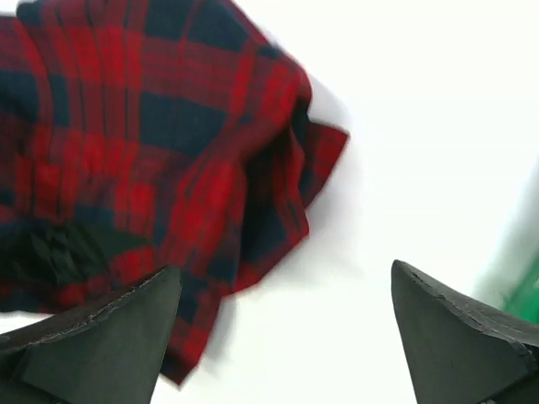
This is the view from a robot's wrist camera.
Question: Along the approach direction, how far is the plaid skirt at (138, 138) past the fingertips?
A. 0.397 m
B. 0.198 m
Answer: B

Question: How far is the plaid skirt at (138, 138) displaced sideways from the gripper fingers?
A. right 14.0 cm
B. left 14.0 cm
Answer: B

